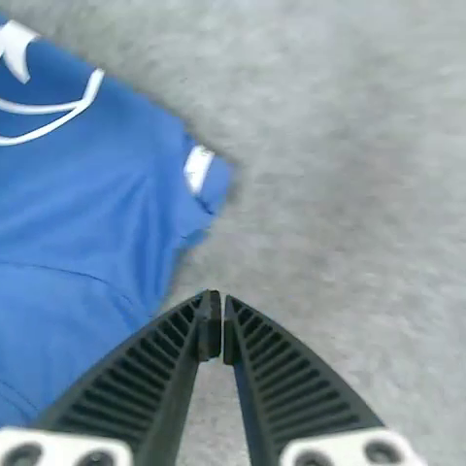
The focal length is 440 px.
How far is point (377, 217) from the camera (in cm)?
32.9
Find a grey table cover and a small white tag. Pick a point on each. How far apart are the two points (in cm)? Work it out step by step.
Grey table cover: pixel (397, 194), depth ≈ 33.3 cm
Small white tag: pixel (196, 170), depth ≈ 27.7 cm
Difference across the image ≈ 14.7 cm
Depth difference = 33.3 - 27.7 = 5.6 cm
Total distance = √(difference across the image² + depth difference²) = √(14.7² + 5.6²) = 15.7 cm
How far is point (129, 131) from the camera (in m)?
0.273
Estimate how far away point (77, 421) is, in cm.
8.1
